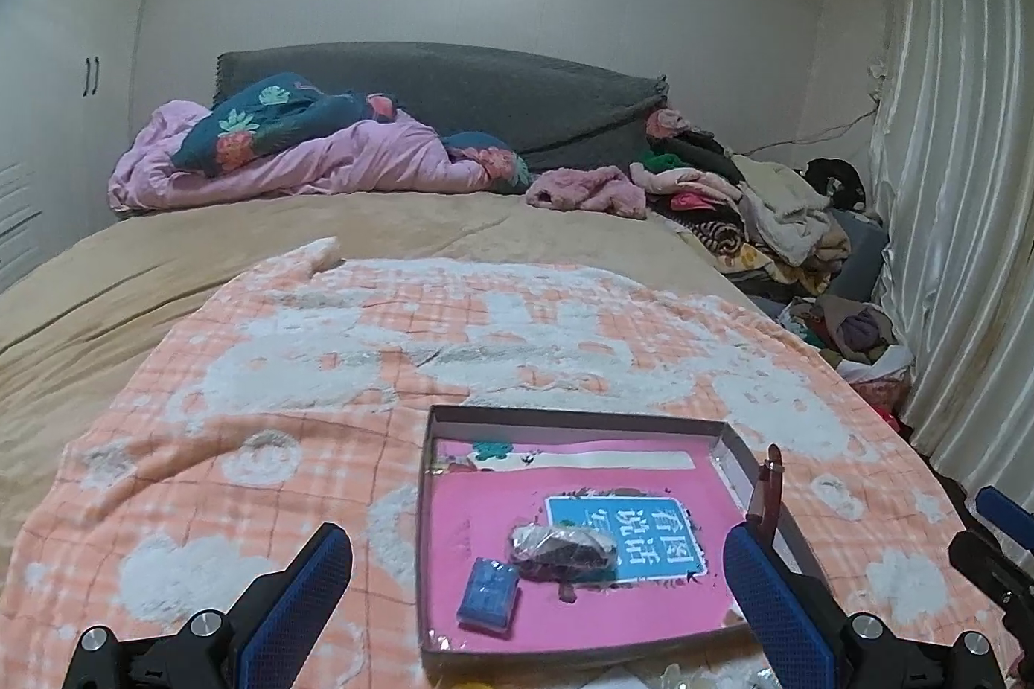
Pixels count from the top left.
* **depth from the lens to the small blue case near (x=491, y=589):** 0.267 m
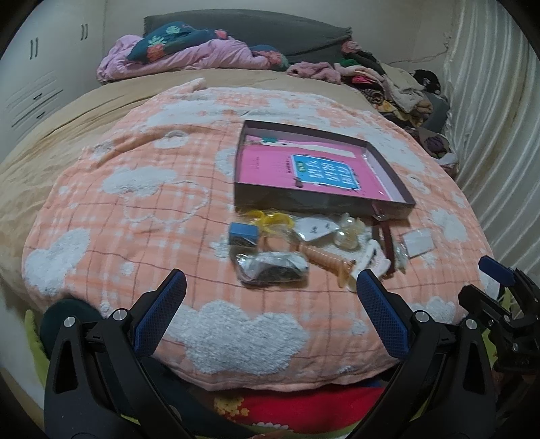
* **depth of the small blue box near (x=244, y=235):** 0.211 m
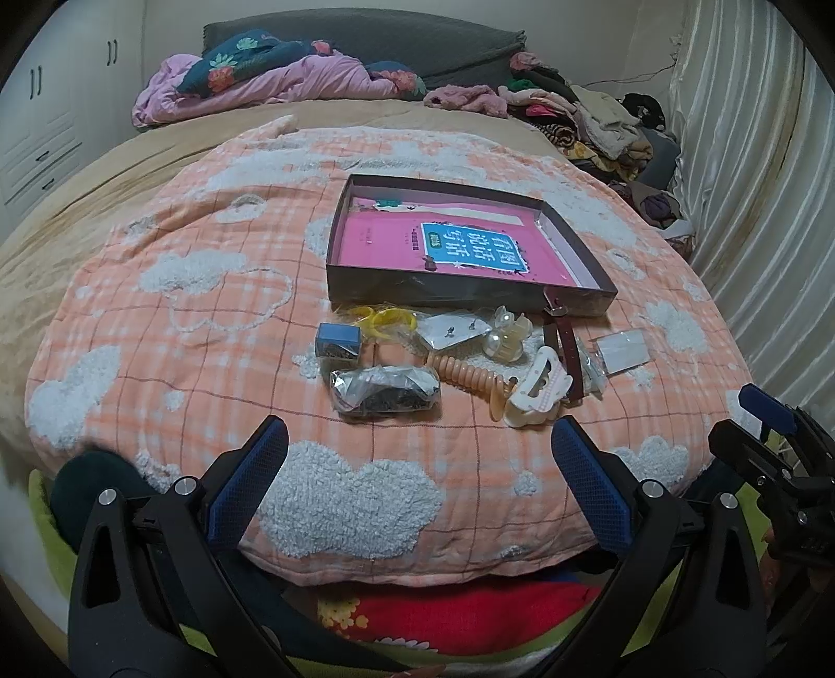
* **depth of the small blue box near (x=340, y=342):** 0.214 m
